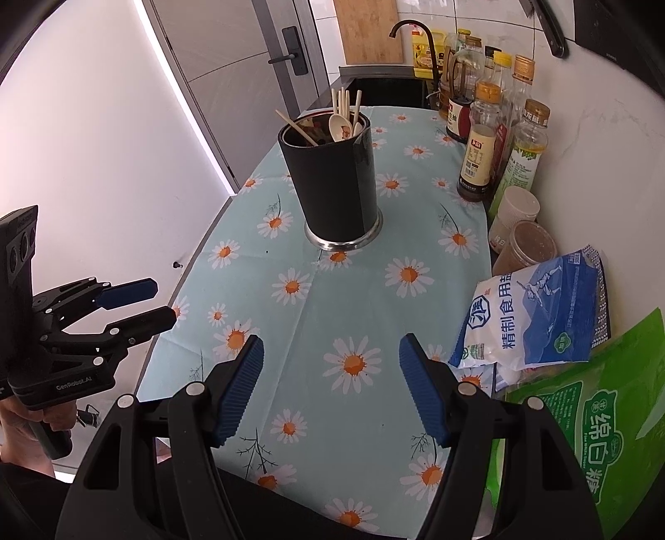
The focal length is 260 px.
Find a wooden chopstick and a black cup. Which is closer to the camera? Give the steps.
Wooden chopstick: pixel (310, 137), depth ≈ 29.7 cm
Black cup: pixel (333, 175), depth ≈ 26.0 cm
Compare the depths: 26.0 < 29.7
Closer to the camera: black cup
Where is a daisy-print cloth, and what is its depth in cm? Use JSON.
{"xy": [331, 432], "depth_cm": 23.6}
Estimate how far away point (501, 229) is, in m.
0.272
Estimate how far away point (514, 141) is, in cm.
22.9
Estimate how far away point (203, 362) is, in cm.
30.4
